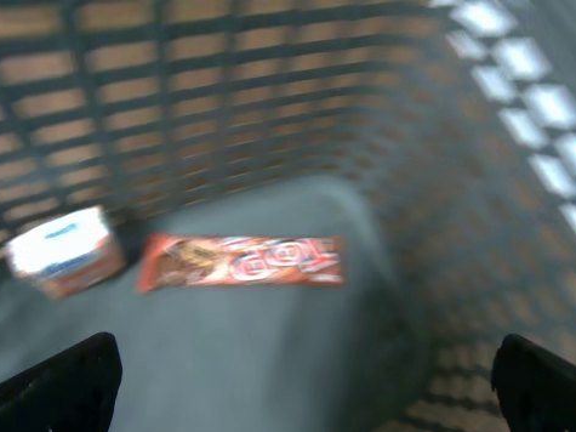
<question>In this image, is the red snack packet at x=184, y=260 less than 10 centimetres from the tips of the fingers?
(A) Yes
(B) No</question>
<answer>(B)</answer>
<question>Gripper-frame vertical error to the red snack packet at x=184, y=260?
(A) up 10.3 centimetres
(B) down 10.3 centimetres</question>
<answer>(B)</answer>
